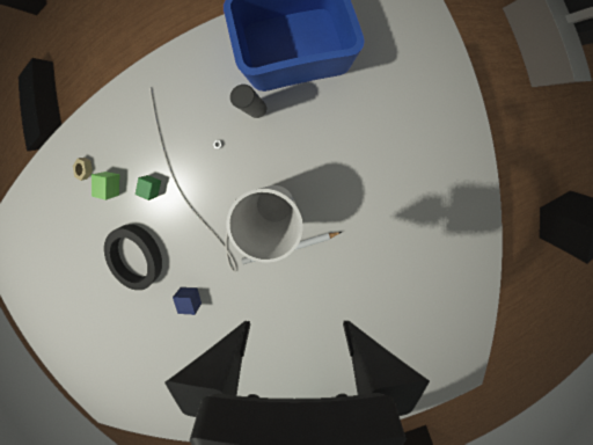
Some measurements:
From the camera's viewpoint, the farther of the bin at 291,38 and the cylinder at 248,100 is the bin.
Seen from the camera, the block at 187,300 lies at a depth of 32.7 centimeters.
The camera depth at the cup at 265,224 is 30.6 centimeters.
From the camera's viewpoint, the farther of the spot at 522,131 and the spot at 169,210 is the spot at 522,131.
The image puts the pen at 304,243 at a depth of 32.1 centimeters.
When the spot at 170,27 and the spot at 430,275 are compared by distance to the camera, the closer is the spot at 430,275.
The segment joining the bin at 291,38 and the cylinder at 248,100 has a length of 12.9 centimeters.
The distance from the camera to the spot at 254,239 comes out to 26.3 centimeters.
